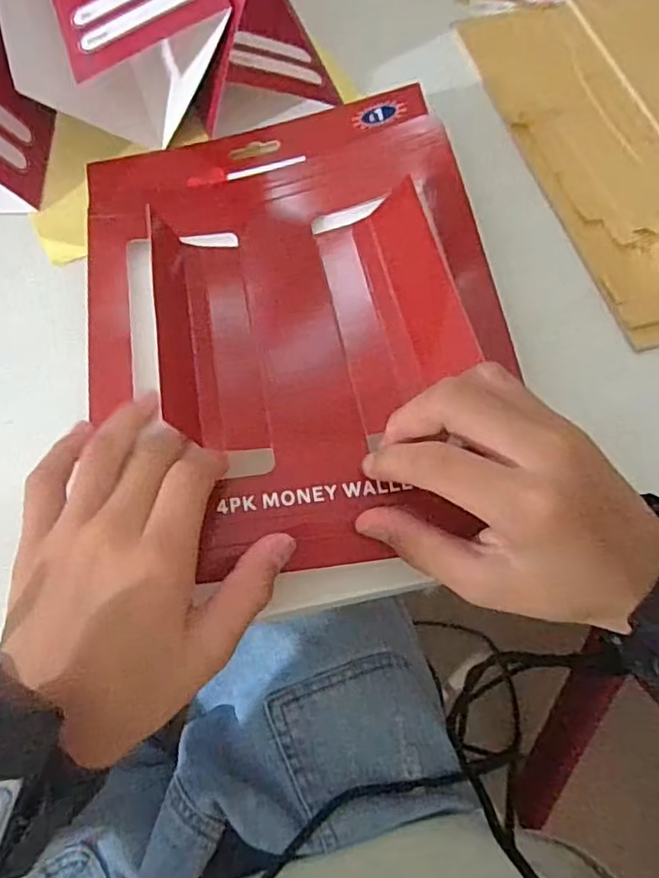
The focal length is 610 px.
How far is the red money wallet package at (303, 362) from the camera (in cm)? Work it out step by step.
Endpoints: (303, 116), (300, 573)
Physical span ≈ 22.1 cm
Span in the image = sqrt((303 - 300)^2 + (573 - 116)^2) = 457 px
Distance from the camera = focal length * physical span / span in the image = 610 * 22.1 / 457 = 29.5 cm
